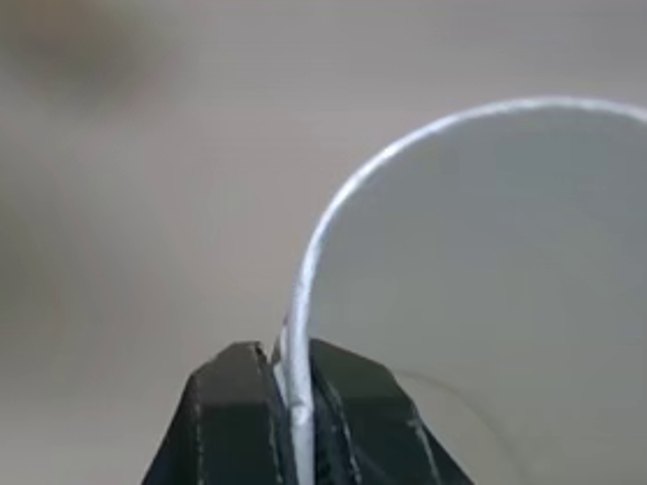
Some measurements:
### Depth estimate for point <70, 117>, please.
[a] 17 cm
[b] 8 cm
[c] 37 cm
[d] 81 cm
[c] 37 cm

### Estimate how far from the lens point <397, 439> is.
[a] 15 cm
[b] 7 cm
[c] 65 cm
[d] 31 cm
[b] 7 cm

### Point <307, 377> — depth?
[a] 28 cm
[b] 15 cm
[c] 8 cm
[c] 8 cm

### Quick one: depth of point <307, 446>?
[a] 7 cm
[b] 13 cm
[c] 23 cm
[a] 7 cm

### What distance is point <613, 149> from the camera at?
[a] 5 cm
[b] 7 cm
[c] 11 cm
[c] 11 cm

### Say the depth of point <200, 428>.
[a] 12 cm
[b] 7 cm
[b] 7 cm

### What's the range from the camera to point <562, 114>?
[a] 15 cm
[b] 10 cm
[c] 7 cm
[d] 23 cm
[b] 10 cm

